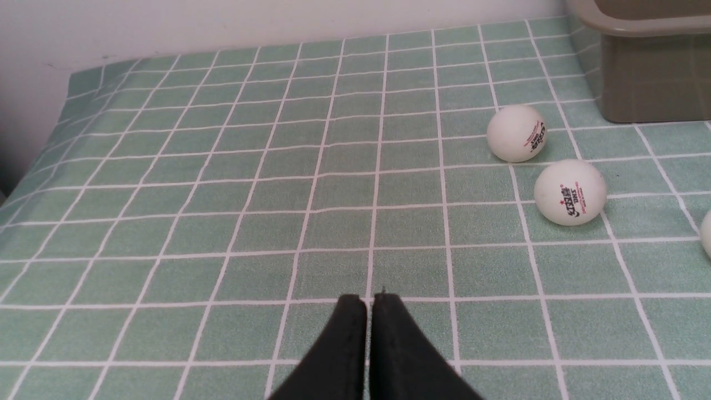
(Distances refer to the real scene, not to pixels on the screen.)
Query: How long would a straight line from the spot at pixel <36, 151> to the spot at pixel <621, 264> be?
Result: About 83.0 cm
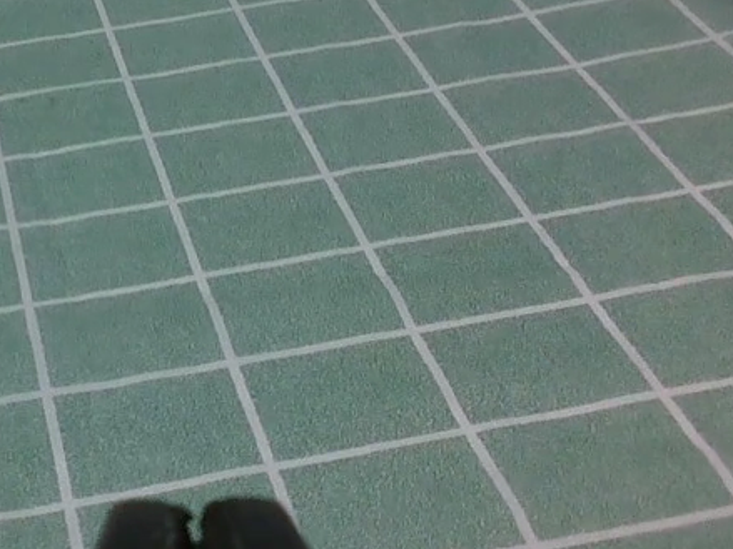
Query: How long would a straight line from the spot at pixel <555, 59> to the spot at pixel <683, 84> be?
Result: About 4.2 cm
